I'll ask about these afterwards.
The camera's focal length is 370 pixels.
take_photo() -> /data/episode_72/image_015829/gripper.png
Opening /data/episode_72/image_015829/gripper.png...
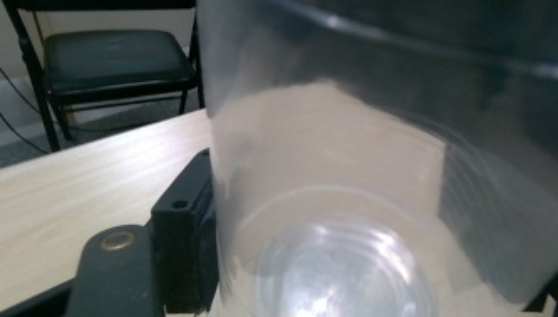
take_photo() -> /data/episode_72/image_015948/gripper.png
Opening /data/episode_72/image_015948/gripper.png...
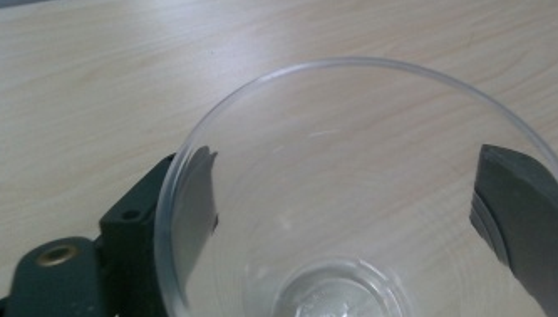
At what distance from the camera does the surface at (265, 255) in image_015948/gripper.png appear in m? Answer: 0.140
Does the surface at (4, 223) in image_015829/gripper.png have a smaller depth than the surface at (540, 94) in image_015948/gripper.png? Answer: nope
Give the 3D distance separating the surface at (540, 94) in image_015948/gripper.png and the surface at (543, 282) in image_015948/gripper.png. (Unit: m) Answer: 0.212
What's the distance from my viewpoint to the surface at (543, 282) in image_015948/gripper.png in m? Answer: 0.073
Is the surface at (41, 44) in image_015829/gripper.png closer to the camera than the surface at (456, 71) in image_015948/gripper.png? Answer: nope
